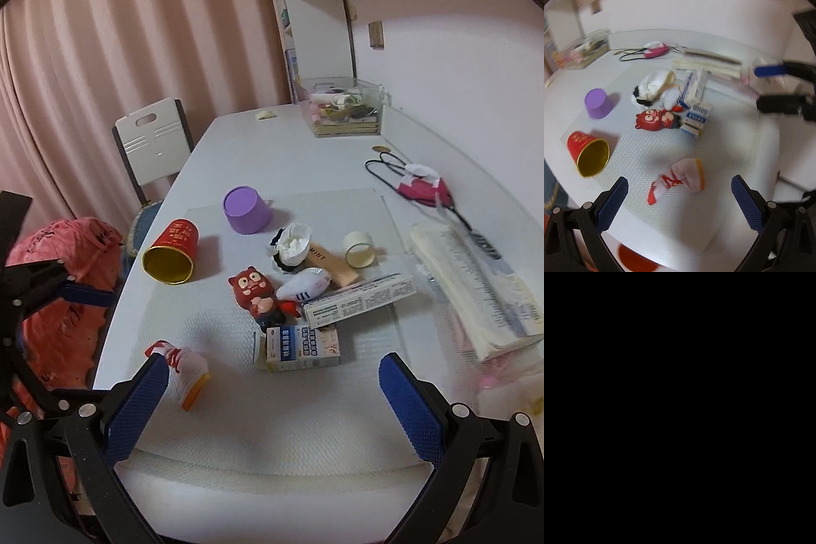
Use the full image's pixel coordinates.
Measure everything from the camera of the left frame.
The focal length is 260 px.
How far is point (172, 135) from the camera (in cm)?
100.3
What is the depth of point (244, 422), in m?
0.216
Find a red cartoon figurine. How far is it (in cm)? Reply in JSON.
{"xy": [259, 295], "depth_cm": 26.9}
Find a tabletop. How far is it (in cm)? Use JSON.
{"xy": [272, 126], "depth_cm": 77.0}
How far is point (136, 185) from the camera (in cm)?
111.9
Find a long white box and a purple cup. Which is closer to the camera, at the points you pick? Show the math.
Long white box: at (359, 298), depth ~ 22.7 cm
Purple cup: at (246, 209), depth ~ 34.8 cm
Comparison: 22.7 < 34.8
Answer: long white box
